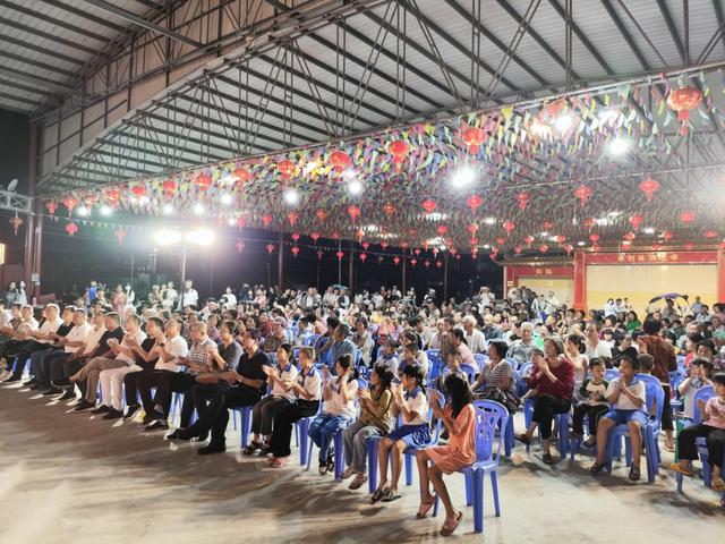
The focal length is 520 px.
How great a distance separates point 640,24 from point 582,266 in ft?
57.6

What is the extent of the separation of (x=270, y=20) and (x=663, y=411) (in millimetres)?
6469

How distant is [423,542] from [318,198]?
38.9 ft

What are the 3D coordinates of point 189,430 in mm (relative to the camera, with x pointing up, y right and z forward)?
(-1444, -1579, 4734)

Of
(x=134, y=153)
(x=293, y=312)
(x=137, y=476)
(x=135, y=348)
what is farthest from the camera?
(x=134, y=153)

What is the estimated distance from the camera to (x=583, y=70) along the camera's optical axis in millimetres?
7734

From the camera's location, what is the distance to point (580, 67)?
7668 millimetres

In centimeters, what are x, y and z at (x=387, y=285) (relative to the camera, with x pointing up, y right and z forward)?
(-66, 130, 2633)

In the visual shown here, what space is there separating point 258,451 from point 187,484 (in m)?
0.82

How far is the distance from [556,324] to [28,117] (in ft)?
46.2

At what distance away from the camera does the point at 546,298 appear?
730 inches

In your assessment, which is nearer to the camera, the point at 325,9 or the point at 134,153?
the point at 325,9

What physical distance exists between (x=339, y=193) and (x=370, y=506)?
1073 centimetres

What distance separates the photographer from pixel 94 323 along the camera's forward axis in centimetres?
668

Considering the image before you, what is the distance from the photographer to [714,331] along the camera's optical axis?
781cm

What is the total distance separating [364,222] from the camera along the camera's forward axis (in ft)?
58.4

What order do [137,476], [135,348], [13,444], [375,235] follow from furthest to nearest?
1. [375,235]
2. [135,348]
3. [13,444]
4. [137,476]

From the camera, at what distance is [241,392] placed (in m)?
4.73

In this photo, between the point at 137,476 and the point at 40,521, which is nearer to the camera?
the point at 40,521

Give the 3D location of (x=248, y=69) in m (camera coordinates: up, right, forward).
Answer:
(3.44, -1.94, 8.82)

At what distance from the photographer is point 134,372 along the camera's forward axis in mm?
5613

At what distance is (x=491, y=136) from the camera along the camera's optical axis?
805 centimetres

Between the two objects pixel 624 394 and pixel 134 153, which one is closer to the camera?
pixel 624 394
